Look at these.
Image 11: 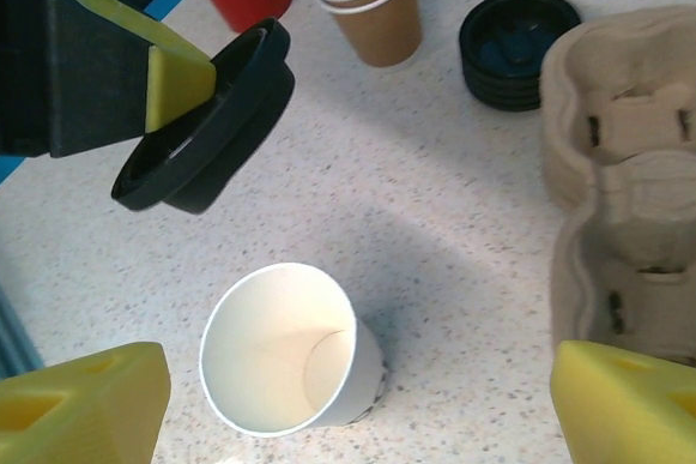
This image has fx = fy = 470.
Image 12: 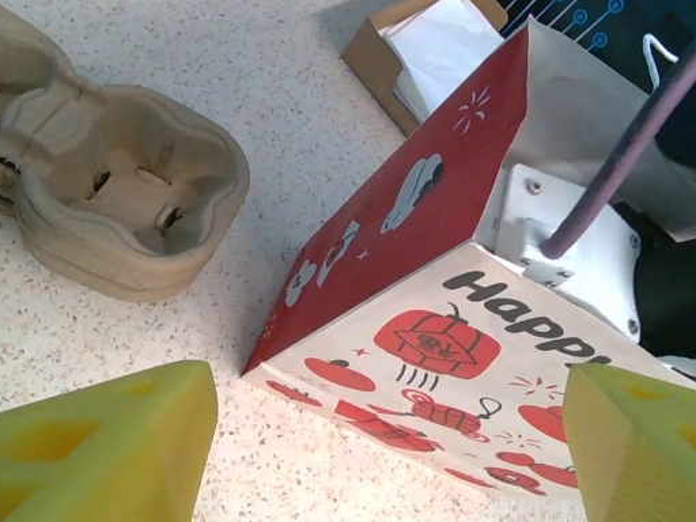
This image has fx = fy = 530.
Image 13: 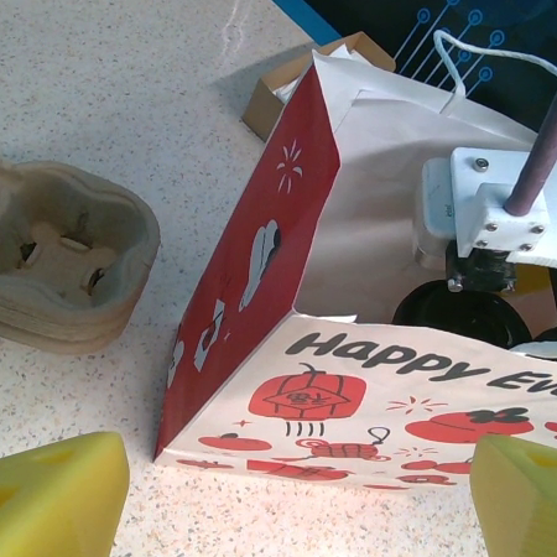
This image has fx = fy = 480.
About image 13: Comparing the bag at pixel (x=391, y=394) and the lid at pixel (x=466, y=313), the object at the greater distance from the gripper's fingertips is the lid.
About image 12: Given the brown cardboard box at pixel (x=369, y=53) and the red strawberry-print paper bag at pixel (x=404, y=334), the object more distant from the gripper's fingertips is the brown cardboard box.
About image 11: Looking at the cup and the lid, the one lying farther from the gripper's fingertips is the cup.
